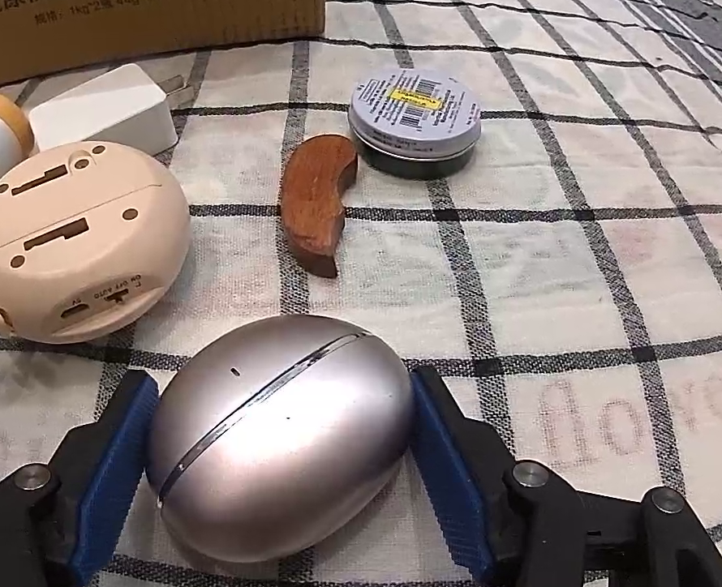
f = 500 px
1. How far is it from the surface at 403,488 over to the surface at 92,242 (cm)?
9.9 centimetres
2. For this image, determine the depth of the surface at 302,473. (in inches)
3.5 inches
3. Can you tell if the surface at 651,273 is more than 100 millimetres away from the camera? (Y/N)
Y
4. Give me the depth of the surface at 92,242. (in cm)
11.3 centimetres
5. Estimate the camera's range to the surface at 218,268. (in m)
0.150 metres
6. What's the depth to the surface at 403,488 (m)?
0.116 metres
